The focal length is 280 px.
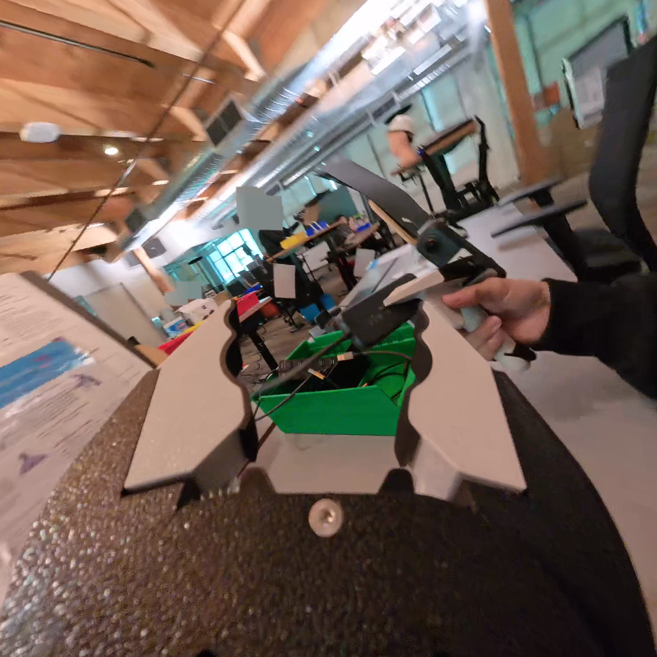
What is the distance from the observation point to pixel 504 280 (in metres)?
0.268

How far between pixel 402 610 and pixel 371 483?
0.359 meters

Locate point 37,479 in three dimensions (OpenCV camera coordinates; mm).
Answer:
(-337, 175, 319)

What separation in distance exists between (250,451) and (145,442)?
0.083ft

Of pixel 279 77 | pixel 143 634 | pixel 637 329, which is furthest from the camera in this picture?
pixel 279 77

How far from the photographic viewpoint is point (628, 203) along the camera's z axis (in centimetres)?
79.0

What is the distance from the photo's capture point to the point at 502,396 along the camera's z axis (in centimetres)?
8.0

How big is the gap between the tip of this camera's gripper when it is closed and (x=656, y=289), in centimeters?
30.1

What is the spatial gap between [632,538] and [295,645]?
311mm

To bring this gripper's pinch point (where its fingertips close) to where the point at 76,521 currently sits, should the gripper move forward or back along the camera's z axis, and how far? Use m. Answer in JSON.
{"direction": "back", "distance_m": 0.100}

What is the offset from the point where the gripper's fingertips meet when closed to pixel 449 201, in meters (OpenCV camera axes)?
(1.195, -1.238, 2.569)

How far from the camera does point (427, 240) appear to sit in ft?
1.163

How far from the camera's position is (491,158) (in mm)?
4862

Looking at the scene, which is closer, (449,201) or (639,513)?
(639,513)

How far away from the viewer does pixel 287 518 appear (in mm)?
50

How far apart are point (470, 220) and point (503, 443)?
1.729m

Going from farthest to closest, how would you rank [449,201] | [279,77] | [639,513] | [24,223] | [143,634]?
[24,223] → [279,77] → [449,201] → [639,513] → [143,634]

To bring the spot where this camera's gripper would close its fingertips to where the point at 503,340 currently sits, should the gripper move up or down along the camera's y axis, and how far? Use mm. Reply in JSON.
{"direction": "down", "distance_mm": 27}

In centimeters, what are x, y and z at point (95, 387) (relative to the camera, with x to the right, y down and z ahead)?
(-33.9, 8.6, 40.1)

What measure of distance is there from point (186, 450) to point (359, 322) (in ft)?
0.610

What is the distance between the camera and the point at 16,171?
10.865ft

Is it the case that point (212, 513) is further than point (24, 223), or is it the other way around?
point (24, 223)

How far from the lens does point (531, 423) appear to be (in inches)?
2.84

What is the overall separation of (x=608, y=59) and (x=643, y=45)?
604 mm

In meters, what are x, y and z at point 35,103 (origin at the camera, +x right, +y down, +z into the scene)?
(-2.744, -2.107, 2.581)

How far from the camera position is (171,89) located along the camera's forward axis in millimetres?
3540
